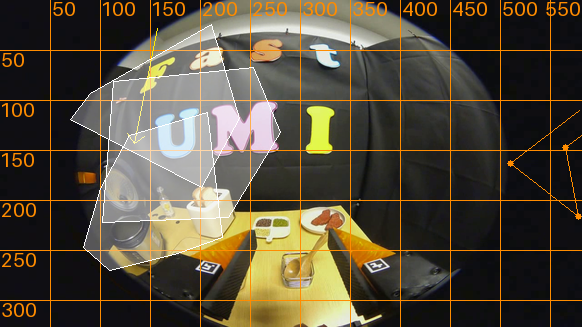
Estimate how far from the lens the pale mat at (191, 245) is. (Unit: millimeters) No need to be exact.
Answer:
386 millimetres
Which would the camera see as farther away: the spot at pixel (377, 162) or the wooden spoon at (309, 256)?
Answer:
the spot at pixel (377, 162)
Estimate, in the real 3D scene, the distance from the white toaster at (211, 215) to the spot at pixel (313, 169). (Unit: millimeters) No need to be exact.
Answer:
588 millimetres
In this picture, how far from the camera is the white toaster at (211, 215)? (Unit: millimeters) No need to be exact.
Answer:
443 millimetres
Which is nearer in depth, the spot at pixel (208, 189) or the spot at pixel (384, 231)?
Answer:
the spot at pixel (208, 189)
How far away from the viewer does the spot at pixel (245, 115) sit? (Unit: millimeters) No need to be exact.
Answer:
679 millimetres
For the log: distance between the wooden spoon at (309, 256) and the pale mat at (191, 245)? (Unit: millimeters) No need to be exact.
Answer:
463 millimetres
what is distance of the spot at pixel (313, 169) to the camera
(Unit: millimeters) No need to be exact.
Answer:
817 millimetres
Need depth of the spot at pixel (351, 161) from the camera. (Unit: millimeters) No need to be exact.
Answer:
864 millimetres
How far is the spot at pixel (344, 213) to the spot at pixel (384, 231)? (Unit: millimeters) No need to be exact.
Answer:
397 millimetres
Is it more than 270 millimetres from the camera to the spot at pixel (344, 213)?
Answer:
yes
